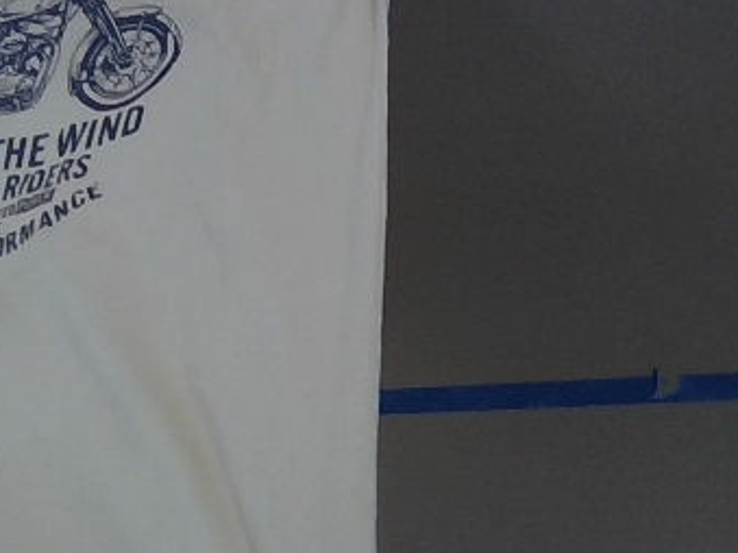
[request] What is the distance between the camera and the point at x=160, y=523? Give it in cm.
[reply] The camera is 30.7 cm from the point at x=160, y=523.
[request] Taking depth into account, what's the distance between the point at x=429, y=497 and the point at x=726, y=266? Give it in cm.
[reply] Around 14.3 cm, point to point.
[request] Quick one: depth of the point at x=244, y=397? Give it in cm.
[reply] It's about 31.5 cm away.
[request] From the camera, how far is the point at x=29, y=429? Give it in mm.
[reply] It's about 331 mm away.
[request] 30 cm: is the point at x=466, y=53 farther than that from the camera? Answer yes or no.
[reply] yes
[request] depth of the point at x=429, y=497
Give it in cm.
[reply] 40.5 cm from the camera.
